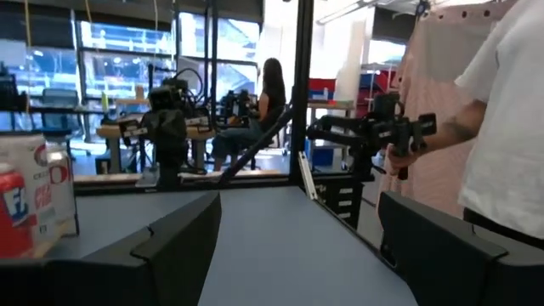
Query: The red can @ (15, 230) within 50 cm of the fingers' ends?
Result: yes
